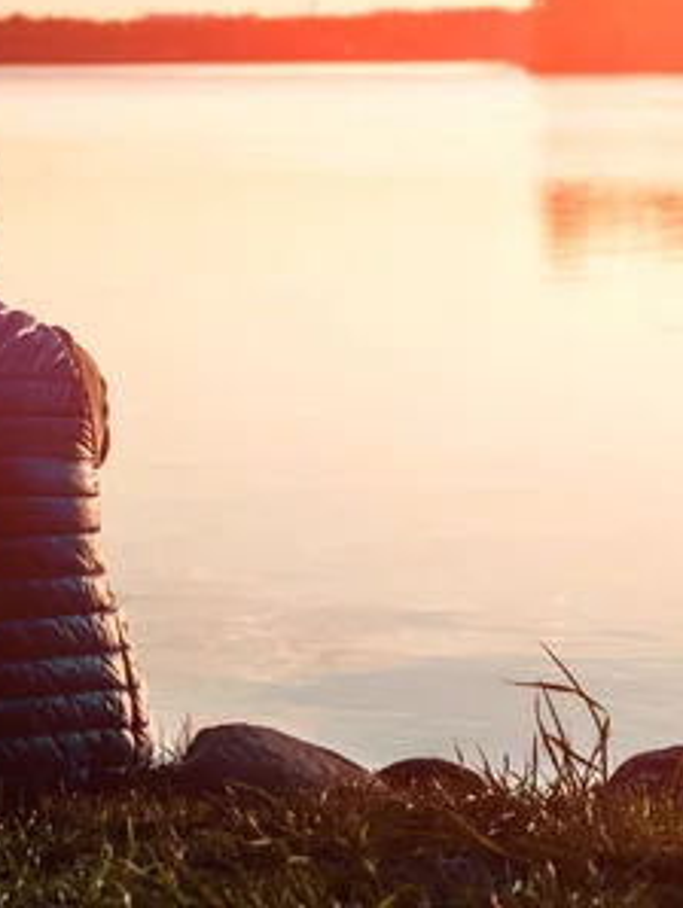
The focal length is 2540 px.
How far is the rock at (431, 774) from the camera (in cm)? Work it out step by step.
Edges: (376, 773), (486, 785)
Physical span ≈ 32.8 cm
Span in pixels = √((486 − 376)² + (785 − 773)²) = 111 px
Depth = focal length × physical span ÷ span in pixels = 2540 × 32.8 ÷ 111 = 750.6 cm
